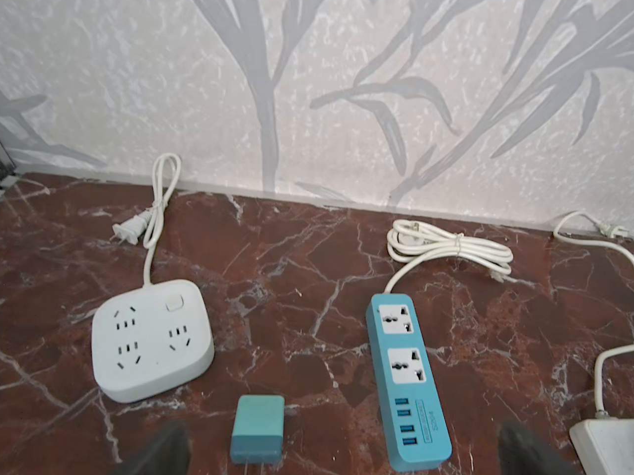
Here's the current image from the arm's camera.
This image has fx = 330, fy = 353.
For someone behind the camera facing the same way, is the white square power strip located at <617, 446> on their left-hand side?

no

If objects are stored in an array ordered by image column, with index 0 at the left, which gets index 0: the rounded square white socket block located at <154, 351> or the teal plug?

the rounded square white socket block

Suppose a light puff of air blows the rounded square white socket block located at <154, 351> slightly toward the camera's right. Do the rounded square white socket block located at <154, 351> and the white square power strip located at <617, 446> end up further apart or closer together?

closer together

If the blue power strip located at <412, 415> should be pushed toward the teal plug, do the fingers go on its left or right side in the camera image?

right

